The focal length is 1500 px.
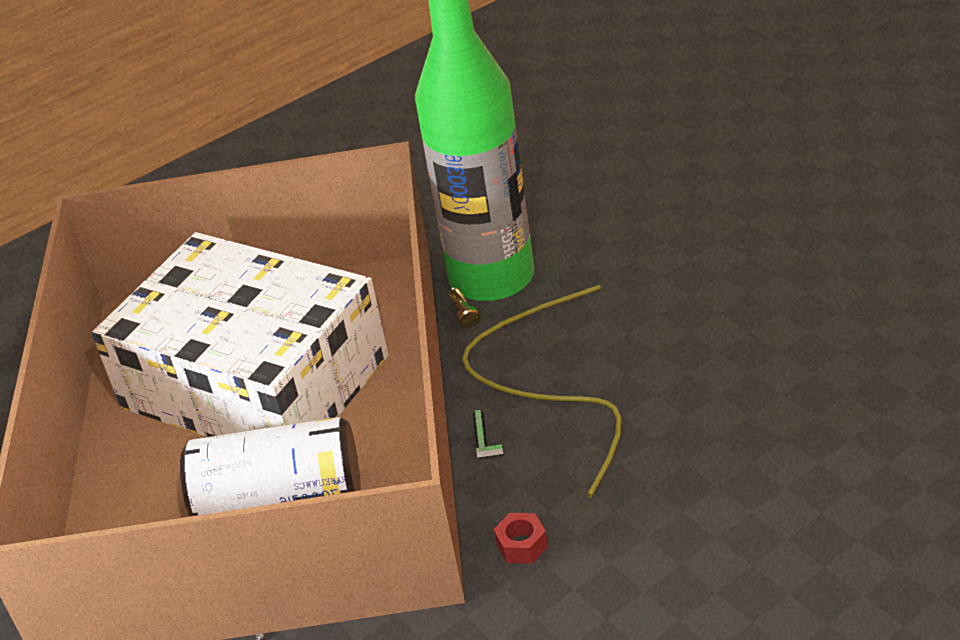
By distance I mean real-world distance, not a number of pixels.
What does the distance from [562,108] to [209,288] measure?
18.03 inches

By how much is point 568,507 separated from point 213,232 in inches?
16.55

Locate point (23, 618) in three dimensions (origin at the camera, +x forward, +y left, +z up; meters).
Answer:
(1.006, 0.306, -0.200)

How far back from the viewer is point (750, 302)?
1.236 meters

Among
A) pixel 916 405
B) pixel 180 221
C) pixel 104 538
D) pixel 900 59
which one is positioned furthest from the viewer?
pixel 900 59

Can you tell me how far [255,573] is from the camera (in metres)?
0.998

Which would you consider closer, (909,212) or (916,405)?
(916,405)

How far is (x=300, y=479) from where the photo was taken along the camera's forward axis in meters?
1.072

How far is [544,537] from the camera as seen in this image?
1056mm

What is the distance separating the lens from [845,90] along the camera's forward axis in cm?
145.4

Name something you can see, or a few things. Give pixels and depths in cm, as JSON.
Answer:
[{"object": "hex key", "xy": [482, 438], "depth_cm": 114.5}]

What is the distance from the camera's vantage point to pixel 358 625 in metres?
1.033

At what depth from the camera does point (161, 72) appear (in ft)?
10.517

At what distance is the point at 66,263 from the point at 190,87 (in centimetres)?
196.4

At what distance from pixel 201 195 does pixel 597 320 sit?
1.155 ft

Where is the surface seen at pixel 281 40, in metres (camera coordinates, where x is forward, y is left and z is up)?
(3.245, 0.430, 0.605)

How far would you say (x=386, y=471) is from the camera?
1137 mm

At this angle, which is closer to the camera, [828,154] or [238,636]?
[238,636]
